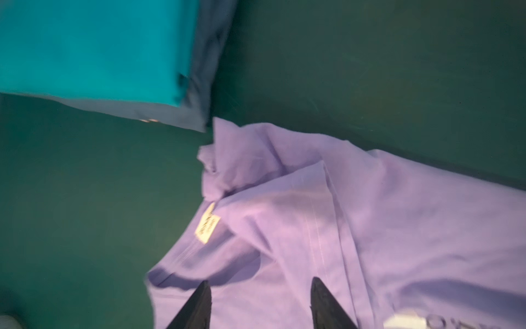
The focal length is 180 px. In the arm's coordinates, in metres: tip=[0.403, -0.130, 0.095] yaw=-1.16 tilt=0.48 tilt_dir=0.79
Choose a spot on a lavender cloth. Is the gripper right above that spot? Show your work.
Lavender cloth: at (408, 234)
Spot straight below the gripper: (272, 233)
Error right in the image ~ 0.108 m
Error up in the image ~ -0.001 m
Image right, in the arm's axes = (cos(yaw), sin(yaw)) = (cos(-1.16), sin(-1.16)) = (0.399, -0.917)
Image up, in the arm's axes = (-sin(yaw), cos(yaw)) = (0.917, 0.399)
Move = error right * image right + error up * image up = 0.108 * (0.399, -0.917) + (-0.001) * (0.917, 0.399) = (0.042, -0.099) m
Goal = tip + move = (0.403, -0.130) + (0.042, -0.099) = (0.445, -0.229) m
Distance to move = sqrt(0.042**2 + (-0.099)**2) = 0.108 m
Lined up (within 0.02 m)? 0.108 >= 0.02, so no
